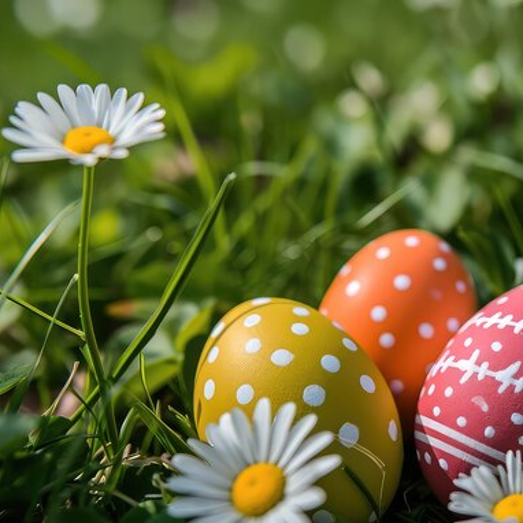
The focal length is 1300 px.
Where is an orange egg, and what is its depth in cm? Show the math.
Position in the image: (401, 307)
Endpoints: (404, 230), (404, 433)
Size in pixels = 433 - 230 = 203 px
Actual size ≈ 4.9 cm
Depth = focal length × actual size / size in pixels = 1300 × 4.9 / 203 = 31.4 cm
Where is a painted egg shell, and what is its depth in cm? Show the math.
Position in the image: (318, 388)
Endpoints: (227, 314), (394, 489)
Size in pixels = √((394 - 227)² + (489 - 314)²) = 242 px
Actual size ≈ 5.2 cm
Depth = focal length × actual size / size in pixels = 1300 × 5.2 / 242 = 27.9 cm
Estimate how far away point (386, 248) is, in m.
0.32
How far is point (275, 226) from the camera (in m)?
0.40
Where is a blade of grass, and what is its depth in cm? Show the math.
Position in the image: (175, 279)
Endpoints: (115, 378), (236, 175)
Size in pixels = √((236 - 115)² + (378 - 175)²) = 236 px
Actual size ≈ 5.1 cm
Depth = focal length × actual size / size in pixels = 1300 × 5.1 / 236 = 28.1 cm
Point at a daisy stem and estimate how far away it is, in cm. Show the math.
Position in the image: (85, 307)
Endpoints: (85, 167), (107, 449)
Size in pixels = √((107 - 85)² + (449 - 167)²) = 283 px
Actual size ≈ 6.0 cm
Depth = focal length × actual size / size in pixels = 1300 × 6.0 / 283 = 27.6 cm
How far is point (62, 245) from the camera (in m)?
0.39
